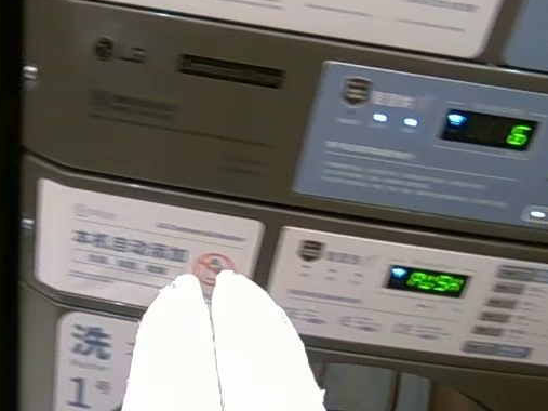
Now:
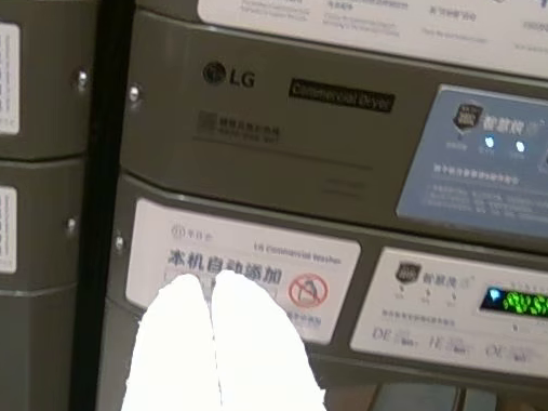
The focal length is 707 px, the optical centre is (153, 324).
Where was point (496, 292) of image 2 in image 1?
[400, 270]
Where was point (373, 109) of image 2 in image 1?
[263, 85]
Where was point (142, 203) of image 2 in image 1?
[43, 183]
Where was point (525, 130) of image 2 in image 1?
[415, 105]
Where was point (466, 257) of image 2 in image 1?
[368, 235]
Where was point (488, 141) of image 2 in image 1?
[378, 116]
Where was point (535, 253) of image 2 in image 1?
[435, 230]
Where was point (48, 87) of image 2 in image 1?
out of view
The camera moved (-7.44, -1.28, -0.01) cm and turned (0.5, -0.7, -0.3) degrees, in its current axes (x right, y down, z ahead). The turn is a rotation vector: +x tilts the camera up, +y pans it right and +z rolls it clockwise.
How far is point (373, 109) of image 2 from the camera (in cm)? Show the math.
Match in image 1: (263, 85)
Lens distortion: small
With the camera's turn undone = (263, 85) rotated by (-0.5, 0.7, 0.3) degrees = (273, 92)
Shift in x = 273 - 373 = -100 px
Pixels from centre = 273 - 153 = 120 px
Depth = (focal length * move right - pixels from centre * move ahead) / shift = (707 * (-7.44) - 120 * (-0.01)) / (-100) = (-5260.08 - (-1.2)) / (-100) = -5258.88 / (-100) = 52.6 cm
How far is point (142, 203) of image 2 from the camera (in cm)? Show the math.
Match in image 1: (43, 183)
Lens distortion: small
With the camera's turn undone = (43, 183) rotated by (-0.5, 0.7, 0.3) degrees = (53, 189)
Shift in x = 53 - 142 = -89 px
Pixels from centre = 53 - 153 = -100 px
Depth = (focal length * move right - pixels from centre * move ahead) / shift = (707 * (-7.44) - (-100) * (-0.01)) / (-89) = (-5260.08 - 1) / (-89) = -5261.08 / (-89) = 59.1 cm
